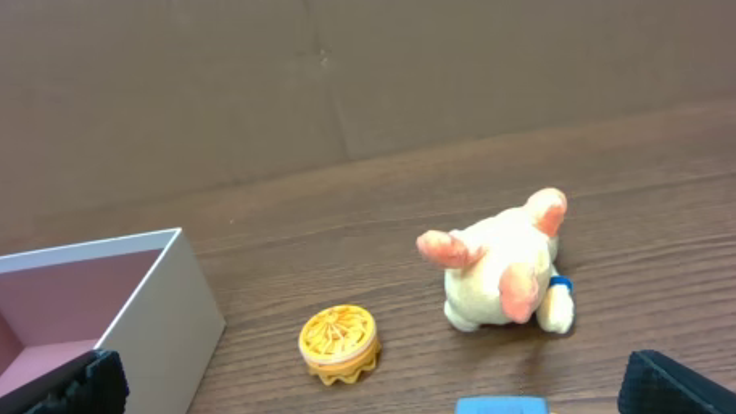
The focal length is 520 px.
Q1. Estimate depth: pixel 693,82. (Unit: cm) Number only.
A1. 56.4

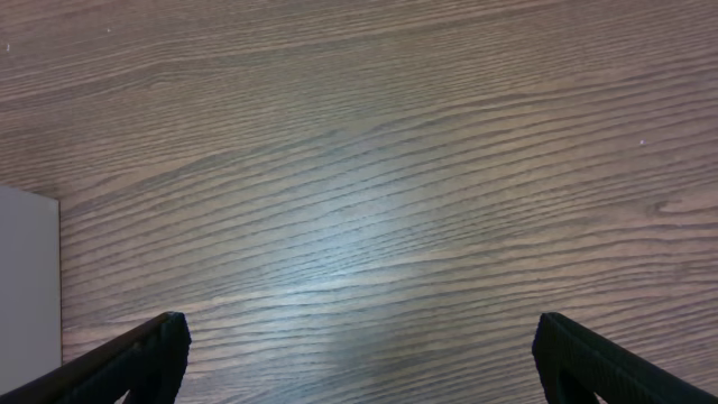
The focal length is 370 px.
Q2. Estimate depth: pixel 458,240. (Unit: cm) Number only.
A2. 28.9

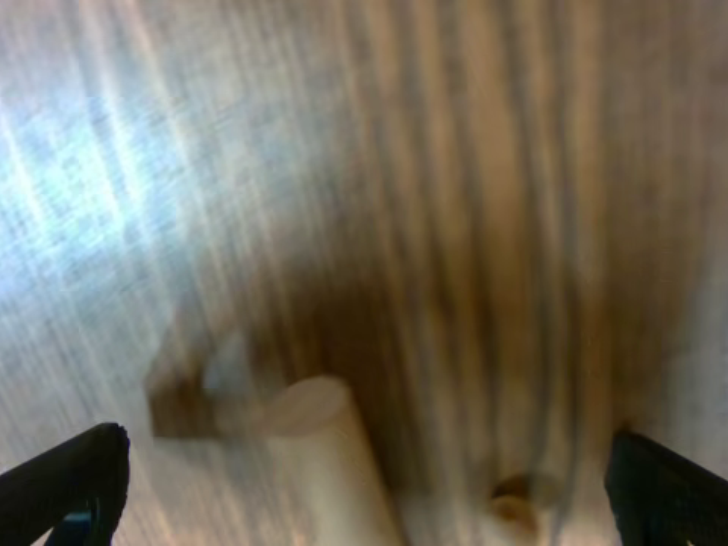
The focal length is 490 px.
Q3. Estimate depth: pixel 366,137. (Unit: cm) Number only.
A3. 7.9

